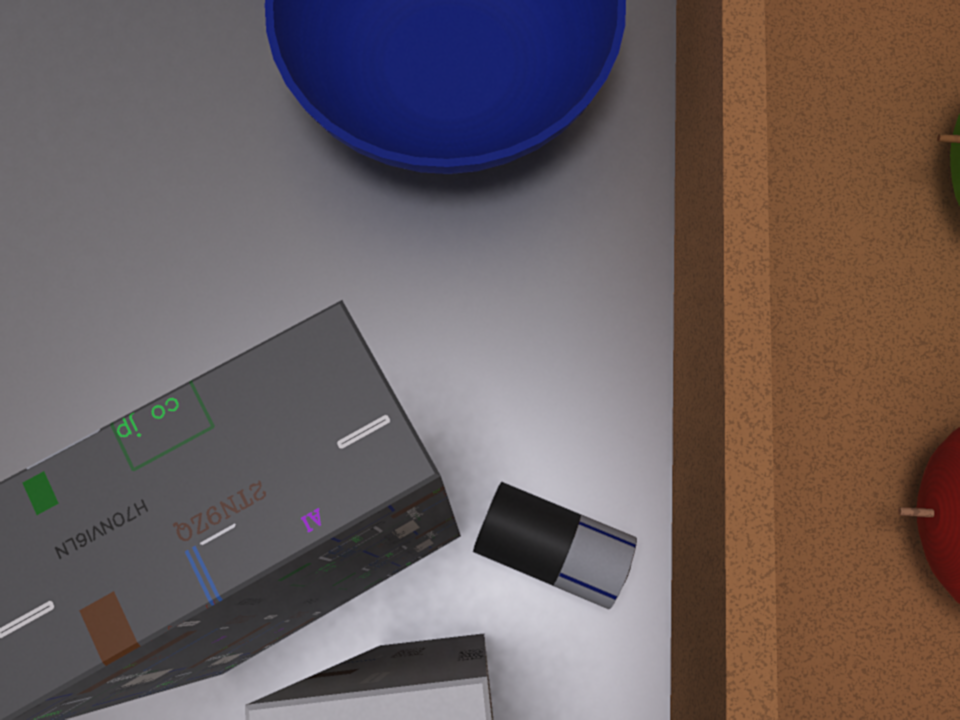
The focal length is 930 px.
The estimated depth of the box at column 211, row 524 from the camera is 165mm.
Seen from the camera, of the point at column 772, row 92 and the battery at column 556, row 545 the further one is the point at column 772, row 92.
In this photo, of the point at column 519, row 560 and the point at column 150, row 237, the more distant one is the point at column 150, row 237.
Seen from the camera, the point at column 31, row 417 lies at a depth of 340mm.
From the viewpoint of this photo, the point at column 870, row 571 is 322mm away.
